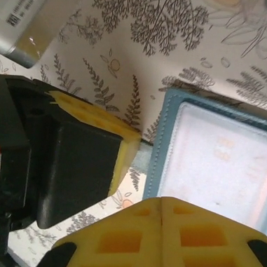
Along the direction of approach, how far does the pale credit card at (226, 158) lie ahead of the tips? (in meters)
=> 0.045 meters.
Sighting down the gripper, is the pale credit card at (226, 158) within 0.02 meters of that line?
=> No.
